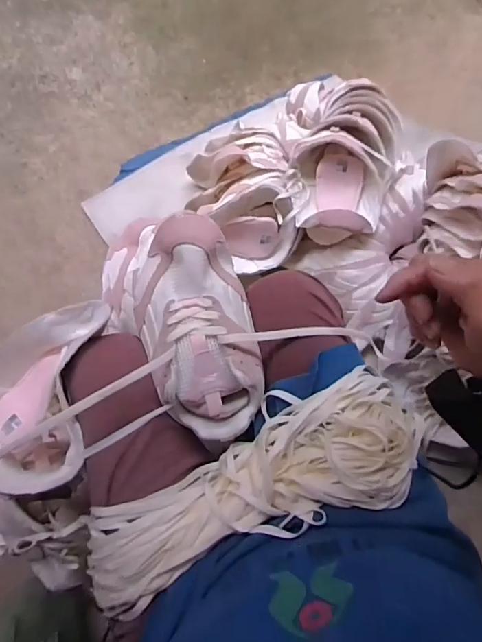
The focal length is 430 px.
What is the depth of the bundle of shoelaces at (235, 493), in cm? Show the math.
Endpoints: (87, 558), (421, 417)
Real size: about 37.7 cm
Size in pixels = sqrt((421 - 87)^2 + (558 - 417)^2) = 363 px
Distance from the camera = focal length * real size / size in pixels = 430 * 37.7 / 363 = 44.7 cm
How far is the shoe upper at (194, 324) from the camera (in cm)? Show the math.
Endpoints: (161, 222), (233, 440)
Real size: about 25.2 cm
Size in pixels = sqrt((233 - 161)^2 + (440 - 222)^2) = 230 px
Distance from the camera = focal length * real size / size in pixels = 430 * 25.2 / 230 = 47.1 cm
